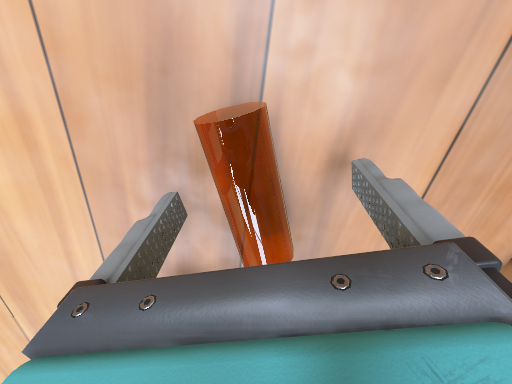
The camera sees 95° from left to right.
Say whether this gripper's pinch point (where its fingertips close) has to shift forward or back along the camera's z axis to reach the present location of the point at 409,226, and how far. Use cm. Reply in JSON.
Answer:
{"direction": "back", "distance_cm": 6.8}

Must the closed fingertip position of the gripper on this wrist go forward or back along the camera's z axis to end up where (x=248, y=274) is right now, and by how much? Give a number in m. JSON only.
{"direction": "back", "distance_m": 0.089}

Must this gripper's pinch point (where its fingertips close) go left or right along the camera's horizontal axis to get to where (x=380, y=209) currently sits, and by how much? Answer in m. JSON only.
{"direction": "right", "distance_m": 0.051}

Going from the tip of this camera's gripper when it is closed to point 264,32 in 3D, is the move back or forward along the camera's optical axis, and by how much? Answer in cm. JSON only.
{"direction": "back", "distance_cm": 2.2}

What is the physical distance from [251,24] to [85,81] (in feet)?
0.353

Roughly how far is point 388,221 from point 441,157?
10.3cm

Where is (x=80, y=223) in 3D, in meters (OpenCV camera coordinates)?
(-0.152, 0.027, 0.204)

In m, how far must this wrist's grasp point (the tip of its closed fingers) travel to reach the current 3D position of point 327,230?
0.078

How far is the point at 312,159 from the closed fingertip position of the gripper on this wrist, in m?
0.044

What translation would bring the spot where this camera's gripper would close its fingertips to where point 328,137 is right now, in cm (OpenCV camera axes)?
(4.4, -3.5, 0.5)

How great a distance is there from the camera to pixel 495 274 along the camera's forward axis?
63 mm

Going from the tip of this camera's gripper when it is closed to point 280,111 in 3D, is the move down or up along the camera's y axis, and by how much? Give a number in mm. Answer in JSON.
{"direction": "up", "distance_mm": 50}

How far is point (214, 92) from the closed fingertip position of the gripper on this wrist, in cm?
6.8

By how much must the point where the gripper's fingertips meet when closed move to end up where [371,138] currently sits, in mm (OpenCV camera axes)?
(73, -34, 5)

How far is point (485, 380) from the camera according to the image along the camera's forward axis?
35mm

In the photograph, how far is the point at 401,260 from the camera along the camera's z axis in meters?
0.058

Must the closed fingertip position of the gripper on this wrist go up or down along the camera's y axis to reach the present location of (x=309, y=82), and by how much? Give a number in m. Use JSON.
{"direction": "up", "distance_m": 0.065}

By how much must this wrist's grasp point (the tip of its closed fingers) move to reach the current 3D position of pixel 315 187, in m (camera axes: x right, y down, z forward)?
(0.040, -0.002, 0.025)

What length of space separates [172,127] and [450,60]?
0.171 metres

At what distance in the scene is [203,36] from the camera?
132 millimetres
